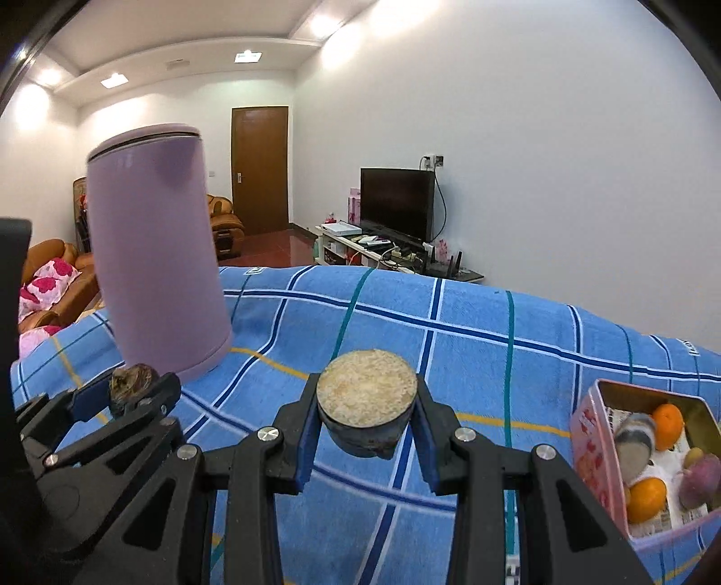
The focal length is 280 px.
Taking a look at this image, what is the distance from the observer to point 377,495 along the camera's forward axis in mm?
145

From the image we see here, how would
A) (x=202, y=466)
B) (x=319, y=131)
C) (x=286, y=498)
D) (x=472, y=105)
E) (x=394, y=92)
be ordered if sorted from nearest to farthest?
(x=202, y=466)
(x=286, y=498)
(x=472, y=105)
(x=394, y=92)
(x=319, y=131)

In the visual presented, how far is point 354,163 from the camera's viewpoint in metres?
2.342

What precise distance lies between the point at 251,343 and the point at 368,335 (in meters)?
0.127

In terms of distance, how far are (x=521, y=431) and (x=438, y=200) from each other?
5.527 ft

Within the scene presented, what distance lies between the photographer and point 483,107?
3.641ft

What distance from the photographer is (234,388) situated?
0.713 ft

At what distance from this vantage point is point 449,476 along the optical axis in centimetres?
6.3

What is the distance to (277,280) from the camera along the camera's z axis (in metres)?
0.315

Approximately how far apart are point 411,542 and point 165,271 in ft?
0.850

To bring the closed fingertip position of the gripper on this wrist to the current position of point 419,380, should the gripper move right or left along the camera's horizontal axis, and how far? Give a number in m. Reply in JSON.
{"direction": "right", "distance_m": 0.021}

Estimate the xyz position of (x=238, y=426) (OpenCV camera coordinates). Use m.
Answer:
(-0.094, 0.088, 0.181)

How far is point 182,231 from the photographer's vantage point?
18.7 cm

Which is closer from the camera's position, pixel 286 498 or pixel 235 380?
pixel 286 498

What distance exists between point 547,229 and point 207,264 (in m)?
1.351

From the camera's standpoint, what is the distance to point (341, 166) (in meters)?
2.554

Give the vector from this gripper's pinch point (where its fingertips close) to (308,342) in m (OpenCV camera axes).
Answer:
(-0.055, -0.006, 0.133)

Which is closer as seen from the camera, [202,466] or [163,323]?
[202,466]

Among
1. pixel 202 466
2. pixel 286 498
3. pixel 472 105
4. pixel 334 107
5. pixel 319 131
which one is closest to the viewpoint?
pixel 202 466

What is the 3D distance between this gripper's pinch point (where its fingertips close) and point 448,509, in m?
0.100

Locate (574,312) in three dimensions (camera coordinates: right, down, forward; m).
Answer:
(0.227, 0.002, 0.235)

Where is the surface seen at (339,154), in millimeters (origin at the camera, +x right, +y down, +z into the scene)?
(-255, -1625, 2550)

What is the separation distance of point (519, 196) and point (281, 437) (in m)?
1.462

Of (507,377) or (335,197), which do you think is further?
(335,197)

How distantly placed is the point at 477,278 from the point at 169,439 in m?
1.546

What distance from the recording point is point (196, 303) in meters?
0.218

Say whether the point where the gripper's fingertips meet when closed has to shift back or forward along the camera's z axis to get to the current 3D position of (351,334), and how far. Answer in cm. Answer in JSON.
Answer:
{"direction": "forward", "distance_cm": 12.8}
